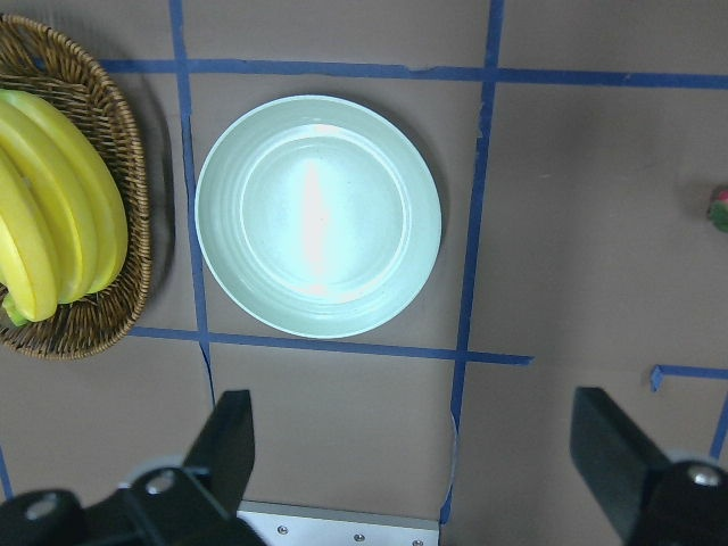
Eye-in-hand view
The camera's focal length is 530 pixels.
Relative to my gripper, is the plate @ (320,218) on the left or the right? left
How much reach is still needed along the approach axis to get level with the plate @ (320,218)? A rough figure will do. 29 centimeters
